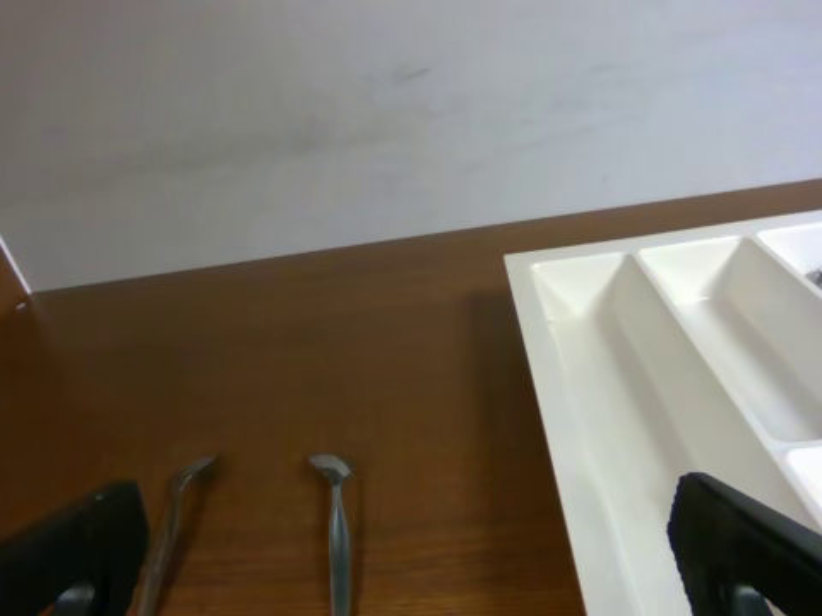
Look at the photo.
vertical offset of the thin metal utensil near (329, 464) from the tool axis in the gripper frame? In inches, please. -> down 6.2 in
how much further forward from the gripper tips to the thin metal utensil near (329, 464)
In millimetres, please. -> 188 mm
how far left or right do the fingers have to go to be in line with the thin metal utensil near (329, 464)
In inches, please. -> left 2.0 in
